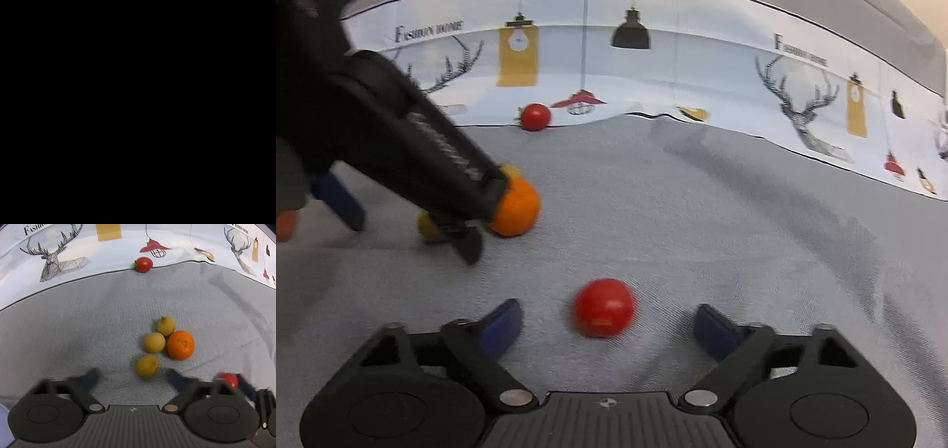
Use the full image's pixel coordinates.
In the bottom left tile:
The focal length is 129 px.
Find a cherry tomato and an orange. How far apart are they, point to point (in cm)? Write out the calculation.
Cherry tomato: pixel (143, 264), depth: about 19.8 cm
Orange: pixel (180, 345), depth: about 14.4 cm
Difference across the image: about 14.4 cm
Depth difference = 19.8 - 14.4 = 5.4 cm
Distance = sqrt(difference across the image^2 + depth difference^2) = sqrt(14.4^2 + 5.4^2) = 15.4 cm
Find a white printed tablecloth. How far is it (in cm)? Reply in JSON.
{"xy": [69, 255], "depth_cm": 22.7}
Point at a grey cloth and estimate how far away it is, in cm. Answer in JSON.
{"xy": [69, 331], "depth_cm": 16.6}
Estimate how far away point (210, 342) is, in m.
0.168
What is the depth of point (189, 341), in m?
0.144
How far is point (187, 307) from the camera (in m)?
0.187
